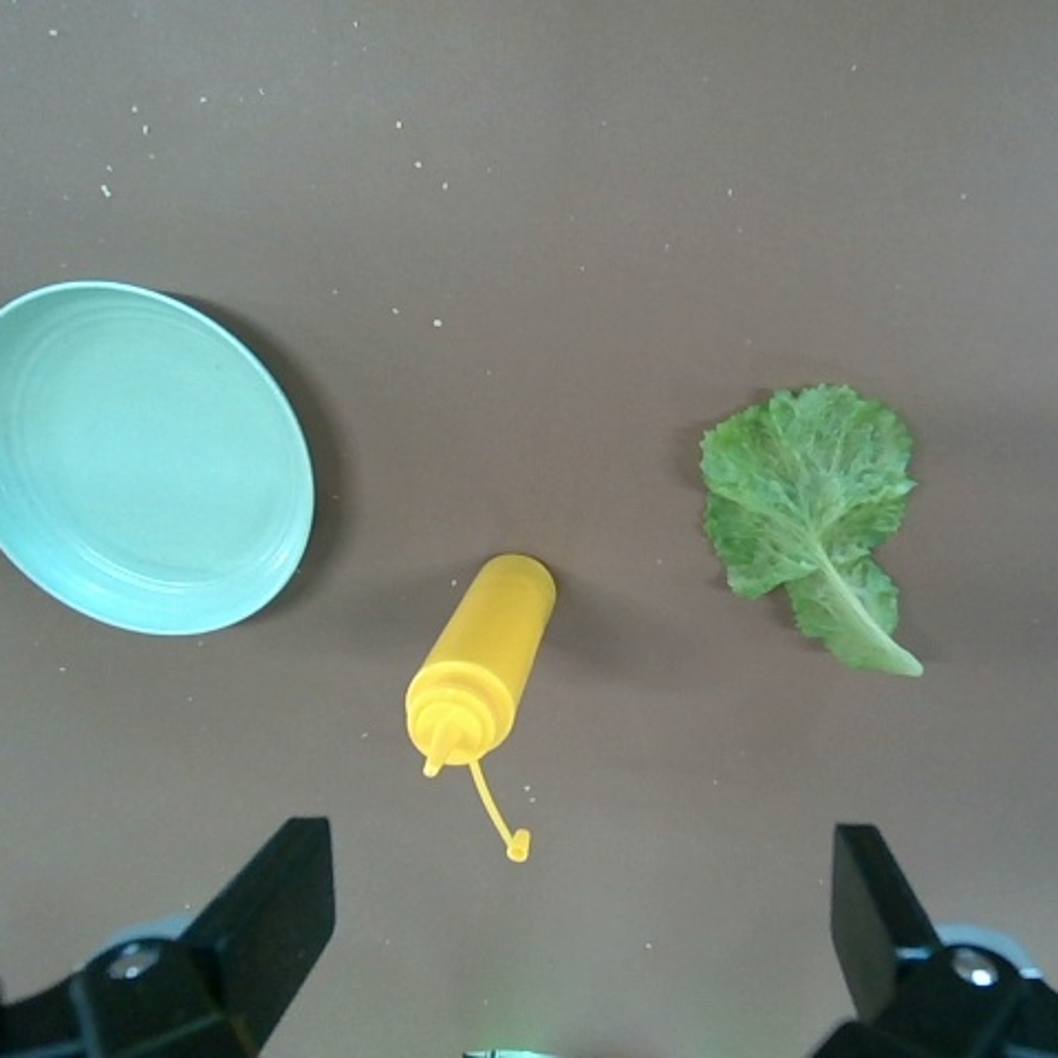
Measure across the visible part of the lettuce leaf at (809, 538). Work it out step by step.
Real size: about 14.0 cm
Edge pixels: (804, 389), (813, 640)
Size in pixels = sqrt((813 - 804)^2 + (640 - 389)^2) = 251 px
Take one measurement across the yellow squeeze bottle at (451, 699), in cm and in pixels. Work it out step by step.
Real size: about 4.9 cm
Edge pixels: (406, 695), (518, 707)
Size in pixels = sqrt((518 - 406)^2 + (707 - 695)^2) = 113 px
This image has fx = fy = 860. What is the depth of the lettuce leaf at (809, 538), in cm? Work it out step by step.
Depth = focal length * real size / size in pixels = 860 * 14.0 / 251 = 48.0 cm
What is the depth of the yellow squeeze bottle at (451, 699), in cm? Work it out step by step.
Depth = focal length * real size / size in pixels = 860 * 4.9 / 113 = 37.3 cm
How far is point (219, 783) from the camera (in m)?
0.56
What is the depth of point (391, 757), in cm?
54.7
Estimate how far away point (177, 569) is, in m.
0.50
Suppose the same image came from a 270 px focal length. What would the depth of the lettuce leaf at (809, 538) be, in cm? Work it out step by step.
Depth = focal length * real size / size in pixels = 270 * 14.0 / 251 = 15.1 cm
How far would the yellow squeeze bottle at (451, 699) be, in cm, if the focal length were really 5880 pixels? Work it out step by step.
Depth = focal length * real size / size in pixels = 5880 * 4.9 / 113 = 255.0 cm
